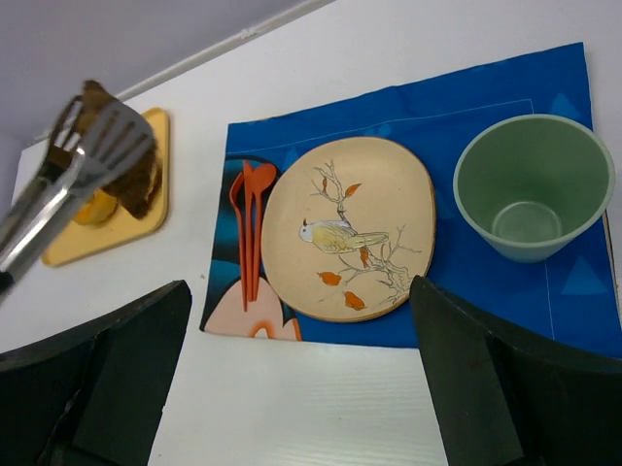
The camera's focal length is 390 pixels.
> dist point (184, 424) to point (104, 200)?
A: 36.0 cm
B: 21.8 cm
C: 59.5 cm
A
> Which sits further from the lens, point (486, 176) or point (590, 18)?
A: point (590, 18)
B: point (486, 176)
A
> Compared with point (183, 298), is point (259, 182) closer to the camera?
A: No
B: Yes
A
